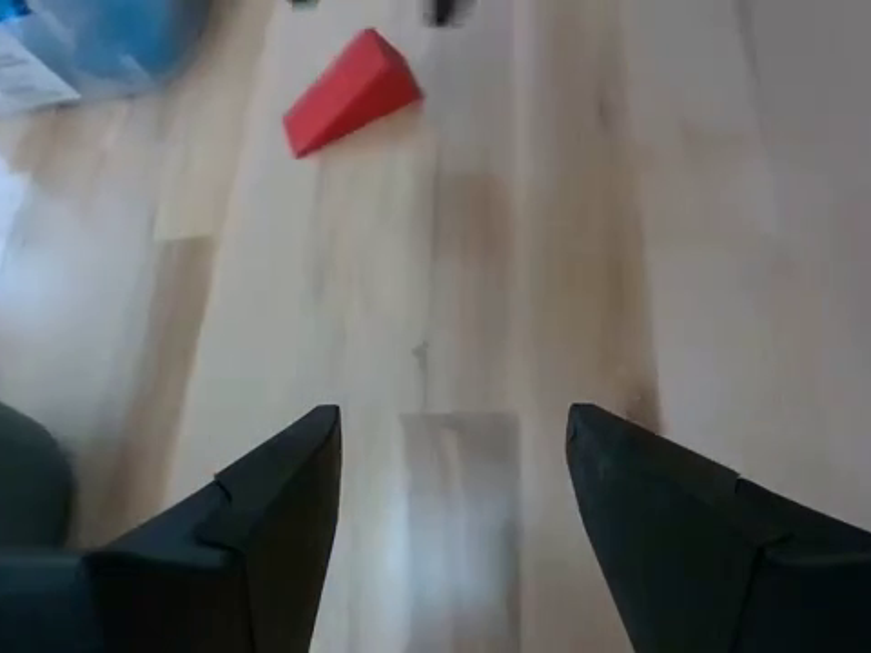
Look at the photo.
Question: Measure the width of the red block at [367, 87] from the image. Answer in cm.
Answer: 3.0 cm

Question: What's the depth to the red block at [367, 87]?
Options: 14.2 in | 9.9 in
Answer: 9.9 in

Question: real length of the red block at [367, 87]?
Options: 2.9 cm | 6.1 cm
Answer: 6.1 cm

